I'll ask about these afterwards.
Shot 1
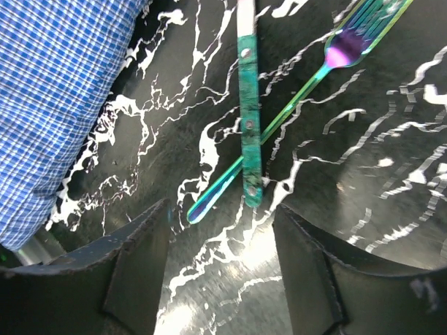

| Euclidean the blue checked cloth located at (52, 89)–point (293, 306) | 21 centimetres |
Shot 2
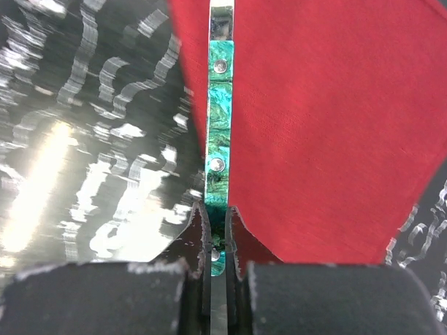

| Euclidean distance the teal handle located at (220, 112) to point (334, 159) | 20 centimetres |
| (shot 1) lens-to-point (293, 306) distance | 11 centimetres |
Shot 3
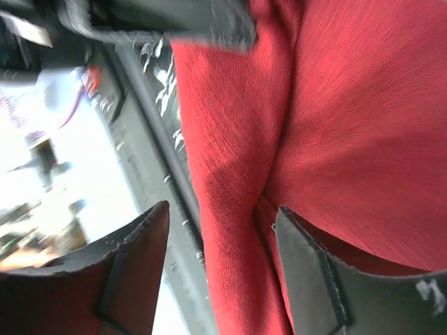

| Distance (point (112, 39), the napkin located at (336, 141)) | 12 centimetres |
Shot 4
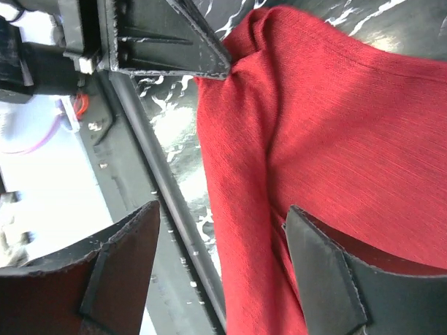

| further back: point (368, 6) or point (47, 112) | point (47, 112) |
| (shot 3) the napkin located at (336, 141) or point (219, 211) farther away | point (219, 211) |
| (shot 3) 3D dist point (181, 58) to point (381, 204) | 12 centimetres |
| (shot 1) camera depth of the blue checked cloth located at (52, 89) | 20 centimetres |
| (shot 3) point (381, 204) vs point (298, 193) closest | point (381, 204) |
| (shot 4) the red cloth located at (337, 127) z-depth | 19 centimetres |
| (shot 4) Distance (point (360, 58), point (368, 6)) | 3 centimetres |
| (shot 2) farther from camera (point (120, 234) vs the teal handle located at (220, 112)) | point (120, 234) |
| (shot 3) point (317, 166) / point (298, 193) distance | 2 centimetres |
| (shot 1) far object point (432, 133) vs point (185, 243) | point (185, 243) |
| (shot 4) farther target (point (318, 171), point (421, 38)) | point (318, 171) |
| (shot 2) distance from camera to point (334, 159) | 29 centimetres |
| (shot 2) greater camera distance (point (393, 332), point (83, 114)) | point (83, 114) |
